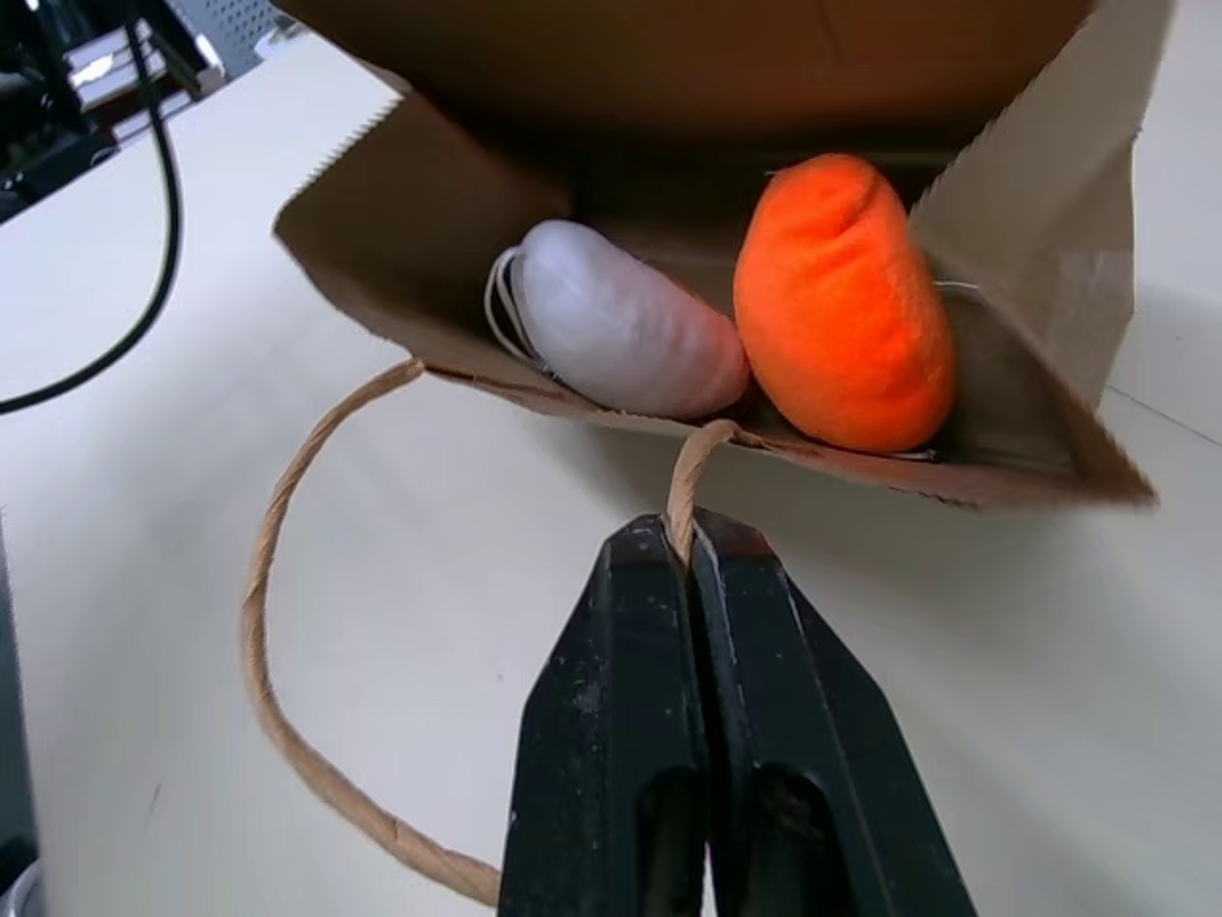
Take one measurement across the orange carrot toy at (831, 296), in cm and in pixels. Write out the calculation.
Real size ≈ 7.7 cm
Edges: (782, 173), (892, 450)
Size in pixels = sqrt((892 - 782)^2 + (450 - 173)^2) = 298 px
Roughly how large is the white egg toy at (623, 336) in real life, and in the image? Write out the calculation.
Real size ≈ 8.3 cm
Edges: (498, 257), (730, 404)
Size in pixels = sqrt((730 - 498)^2 + (404 - 257)^2) = 275 px
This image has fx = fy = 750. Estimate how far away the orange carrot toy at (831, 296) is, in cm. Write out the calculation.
Distance from the camera = focal length * real size / size in pixels = 750 * 7.7 / 298 = 19.4 cm
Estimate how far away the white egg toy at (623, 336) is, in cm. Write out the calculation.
Distance from the camera = focal length * real size / size in pixels = 750 * 8.3 / 275 = 22.6 cm
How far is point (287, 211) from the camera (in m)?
0.208
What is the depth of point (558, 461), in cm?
28.4
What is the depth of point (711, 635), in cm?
7.1
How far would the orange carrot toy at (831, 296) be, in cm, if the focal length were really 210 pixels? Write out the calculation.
Distance from the camera = focal length * real size / size in pixels = 210 * 7.7 / 298 = 5.4 cm
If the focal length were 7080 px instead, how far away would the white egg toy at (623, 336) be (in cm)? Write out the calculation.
Distance from the camera = focal length * real size / size in pixels = 7080 * 8.3 / 275 = 213.7 cm
